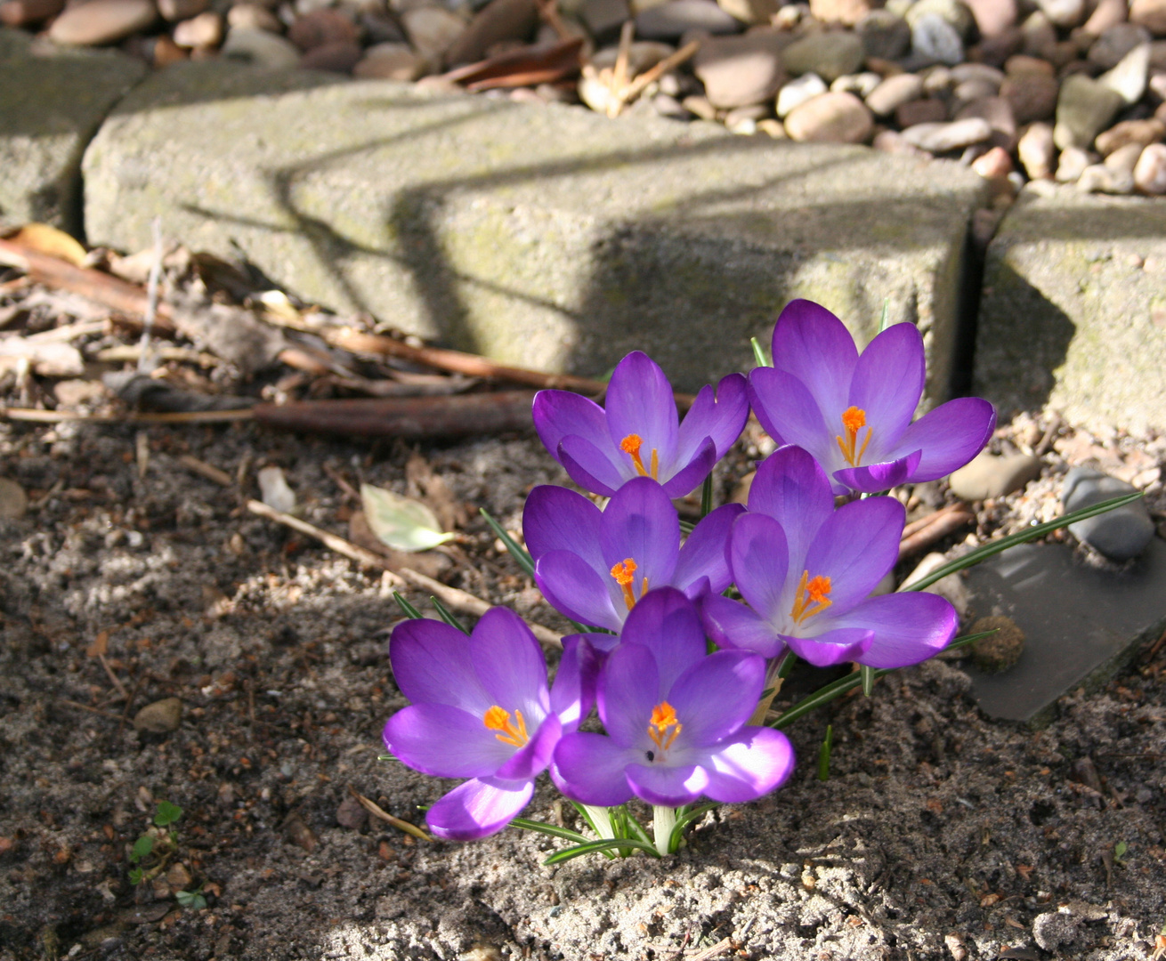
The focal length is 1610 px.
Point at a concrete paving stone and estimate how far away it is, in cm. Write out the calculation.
Position in the image: (533, 217)
Opposite edges: (85, 161), (959, 266)
Span in the image = √((959 − 85)² + (266 − 161)²) = 880 px
Physical span ≈ 22.7 cm
Depth = focal length × physical span ÷ span in the image = 1610 × 22.7 ÷ 880 = 41.5 cm
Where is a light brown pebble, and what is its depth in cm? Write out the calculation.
Position in the image: (830, 120)
Opposite edges: (786, 123), (873, 118)
Span in the image = √((873 − 786)² + (123 − 118)²) = 87 px
Physical span ≈ 2.5 cm
Depth = focal length × physical span ÷ span in the image = 1610 × 2.5 ÷ 87 = 46.3 cm
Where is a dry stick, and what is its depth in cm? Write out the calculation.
Position in the image: (465, 363)
Opposite edges: (317, 335), (692, 405)
Span in the image = √((692 − 317)² + (405 − 335)²) = 381 px
Physical span ≈ 9.9 cm
Depth = focal length × physical span ÷ span in the image = 1610 × 9.9 ÷ 381 = 41.8 cm
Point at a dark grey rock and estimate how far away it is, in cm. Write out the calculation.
Position in the image: (1110, 524)
Opposite edges: (1068, 472), (1140, 552)
Span in the image = √((1140 − 1068)² + (552 − 472)²) = 108 px
Physical span ≈ 2.3 cm
Depth = focal length × physical span ÷ span in the image = 1610 × 2.3 ÷ 108 = 34.3 cm
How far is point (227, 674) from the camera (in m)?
0.34
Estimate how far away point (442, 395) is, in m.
0.41
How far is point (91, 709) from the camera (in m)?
0.33
